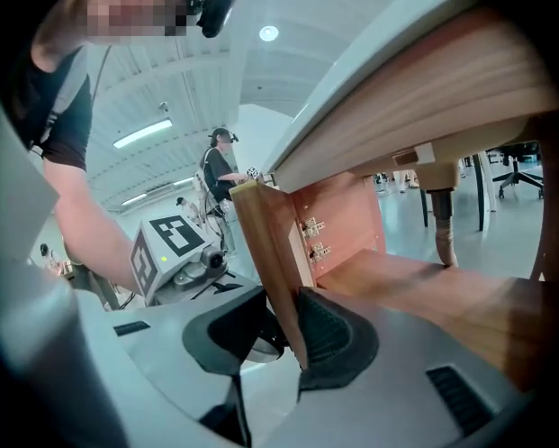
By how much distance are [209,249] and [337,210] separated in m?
0.381

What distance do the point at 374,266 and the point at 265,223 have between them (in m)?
0.399

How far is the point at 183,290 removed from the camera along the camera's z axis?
0.372ft

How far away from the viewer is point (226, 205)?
1.102 m

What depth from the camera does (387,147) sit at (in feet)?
0.298

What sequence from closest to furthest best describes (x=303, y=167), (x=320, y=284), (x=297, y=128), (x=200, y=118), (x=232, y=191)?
1. (x=232, y=191)
2. (x=297, y=128)
3. (x=303, y=167)
4. (x=320, y=284)
5. (x=200, y=118)

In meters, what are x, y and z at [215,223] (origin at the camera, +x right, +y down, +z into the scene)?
(-0.558, -0.007, 1.129)

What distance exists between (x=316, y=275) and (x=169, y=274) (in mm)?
377

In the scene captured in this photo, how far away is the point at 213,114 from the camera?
2286 mm

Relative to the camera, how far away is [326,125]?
14.1 centimetres

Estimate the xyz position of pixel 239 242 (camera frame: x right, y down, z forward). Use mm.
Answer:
(-359, 172, 1205)

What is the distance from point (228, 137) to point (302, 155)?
54.79 inches

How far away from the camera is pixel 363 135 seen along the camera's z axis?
0.107 m

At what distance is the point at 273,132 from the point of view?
3612 mm

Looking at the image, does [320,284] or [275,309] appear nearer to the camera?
[275,309]

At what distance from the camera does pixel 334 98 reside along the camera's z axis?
0.105 m

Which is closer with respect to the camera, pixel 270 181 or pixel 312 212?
pixel 312 212
